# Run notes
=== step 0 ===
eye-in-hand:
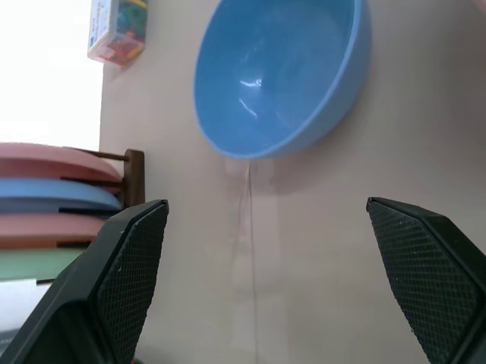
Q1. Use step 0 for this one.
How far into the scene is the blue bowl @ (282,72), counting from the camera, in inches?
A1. about 9.2 inches

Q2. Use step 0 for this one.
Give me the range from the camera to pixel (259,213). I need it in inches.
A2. about 9.8 inches

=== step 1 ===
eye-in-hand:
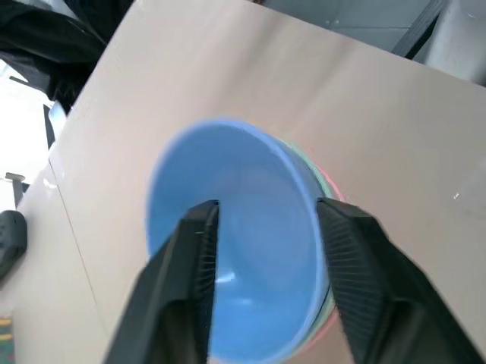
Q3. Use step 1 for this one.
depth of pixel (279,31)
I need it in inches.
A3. about 11.3 inches

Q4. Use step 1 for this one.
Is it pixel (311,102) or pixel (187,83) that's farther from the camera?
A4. pixel (187,83)

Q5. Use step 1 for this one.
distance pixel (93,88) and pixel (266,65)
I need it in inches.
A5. about 14.9 inches

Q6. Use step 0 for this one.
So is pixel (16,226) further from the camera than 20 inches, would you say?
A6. no

